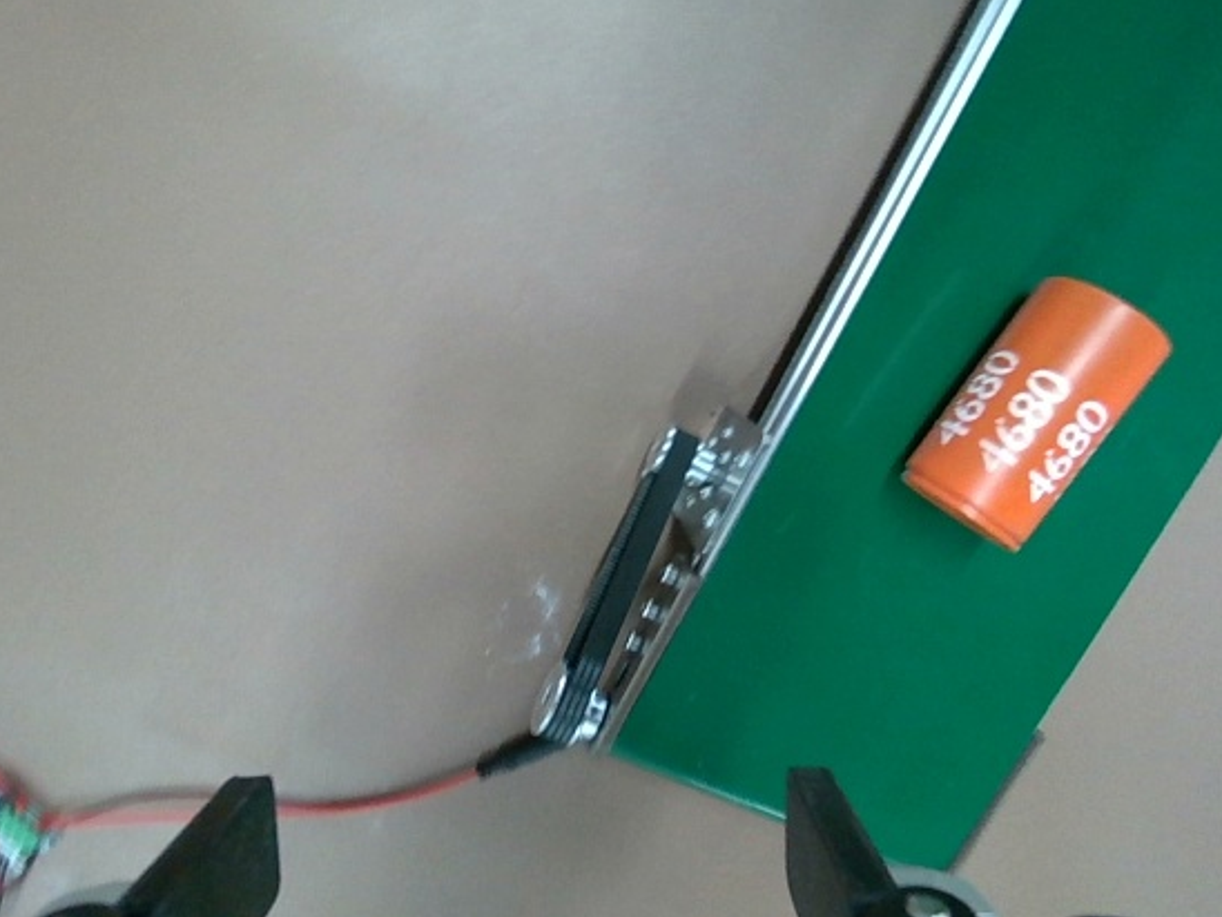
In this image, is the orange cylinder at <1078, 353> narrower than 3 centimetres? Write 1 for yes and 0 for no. 0
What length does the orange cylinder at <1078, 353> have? 8.6 centimetres
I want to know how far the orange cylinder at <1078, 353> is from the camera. 27.6 centimetres
